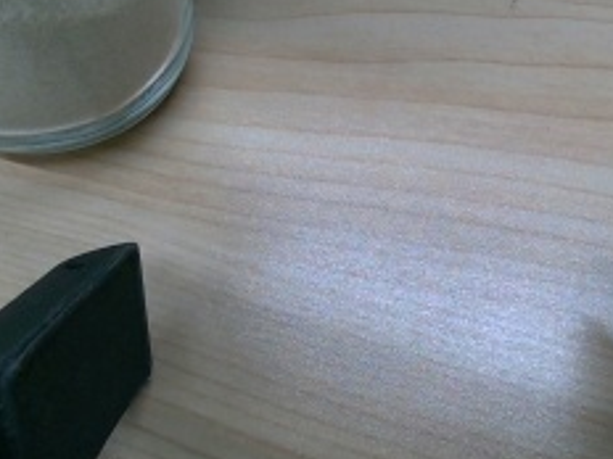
Please report the distance between the lens and the point at (268, 280). Tell me briefly. About 13.9 centimetres.
Say which is more distant from the camera: the jar at (9, 22) or the point at (257, 11). Tell me briefly. That's the point at (257, 11).
What's the distance between the jar at (9, 22) and the point at (257, 11)? Tell me briefly. Around 7.9 centimetres.
How far off is the point at (125, 64) from whoever took this picture? Tell me briefly. That's 14.8 centimetres.
How far away does the point at (553, 64) sit from the point where this was shot? Tell me briefly. I'd say 16.5 centimetres.
Work out how far the point at (252, 341) is from the point at (268, 280). Tell me briefly. About 1.5 centimetres.
What's the camera's distance to the point at (59, 61)? Tell me briefly. It's 13.7 centimetres away.
distance from camera to the point at (252, 341)? Tell me briefly. Roughly 13.2 centimetres from the viewpoint.
